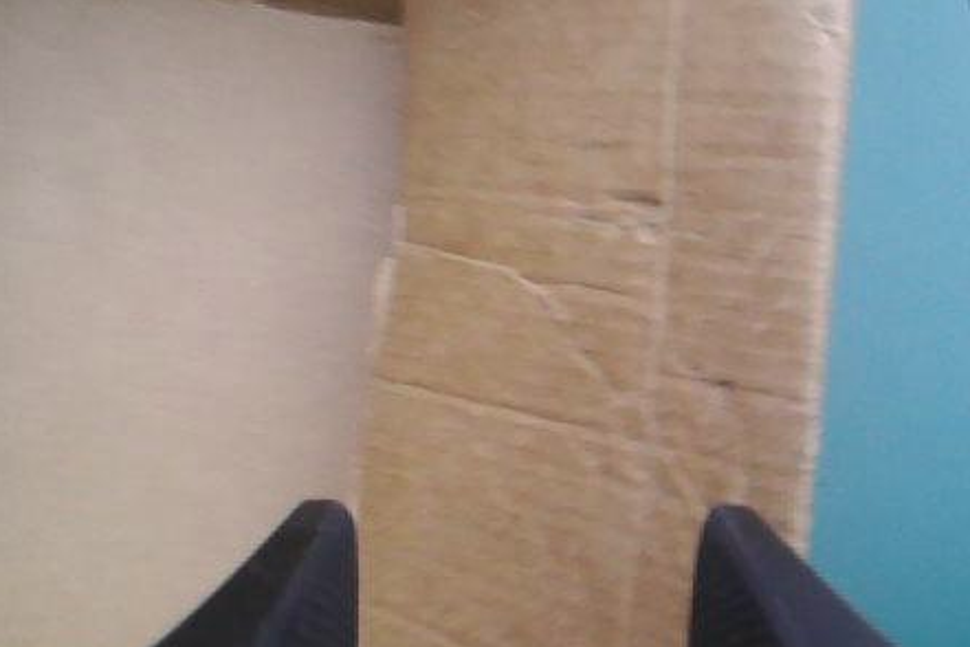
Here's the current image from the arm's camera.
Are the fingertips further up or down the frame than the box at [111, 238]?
Down
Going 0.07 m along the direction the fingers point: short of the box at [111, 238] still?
Yes
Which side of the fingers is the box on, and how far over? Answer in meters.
0.10 m to the left
